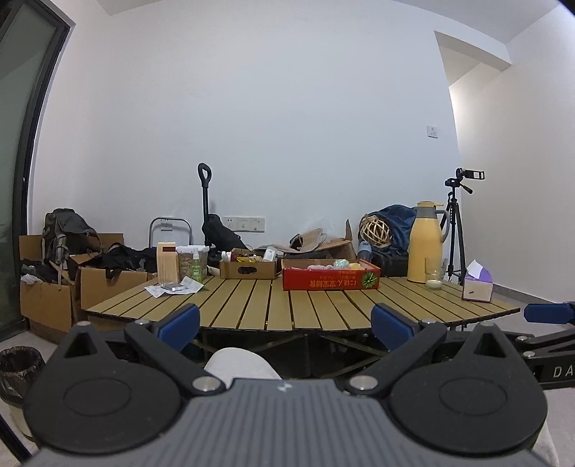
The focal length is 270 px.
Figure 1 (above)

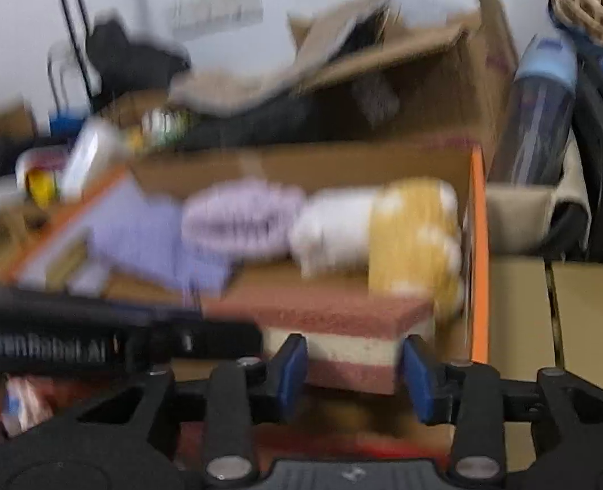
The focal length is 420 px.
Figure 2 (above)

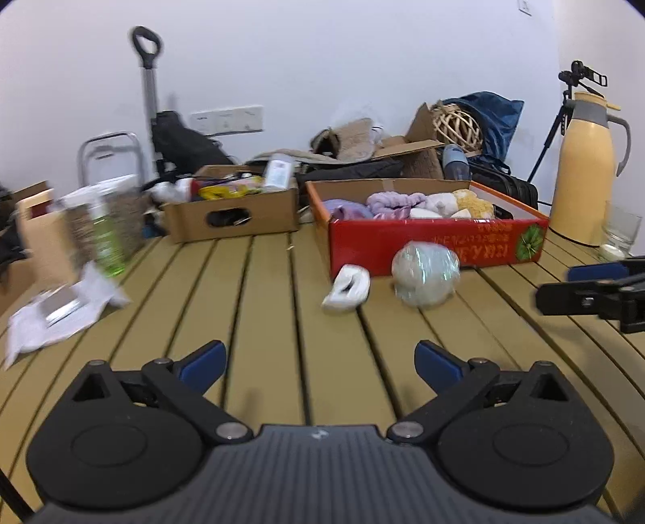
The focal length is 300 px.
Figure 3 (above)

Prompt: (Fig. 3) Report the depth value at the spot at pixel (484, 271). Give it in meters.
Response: 0.35

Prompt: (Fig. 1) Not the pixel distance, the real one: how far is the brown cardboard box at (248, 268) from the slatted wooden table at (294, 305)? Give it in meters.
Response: 0.36

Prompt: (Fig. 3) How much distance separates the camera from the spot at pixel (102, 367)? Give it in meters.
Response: 0.08

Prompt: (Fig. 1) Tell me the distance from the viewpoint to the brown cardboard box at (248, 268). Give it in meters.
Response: 1.01

